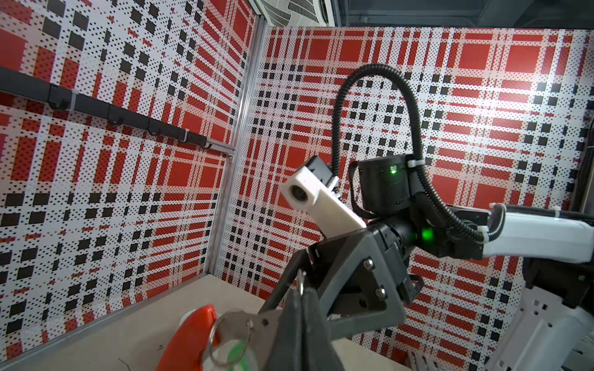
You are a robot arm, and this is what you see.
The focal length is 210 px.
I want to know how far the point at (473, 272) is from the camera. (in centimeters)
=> approximately 59.1 centimeters
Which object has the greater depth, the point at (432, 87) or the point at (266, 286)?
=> the point at (266, 286)
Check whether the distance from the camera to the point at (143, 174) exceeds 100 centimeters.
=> no
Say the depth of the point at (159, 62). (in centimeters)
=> approximately 50.4 centimeters
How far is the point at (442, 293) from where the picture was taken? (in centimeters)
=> approximately 61.1 centimeters
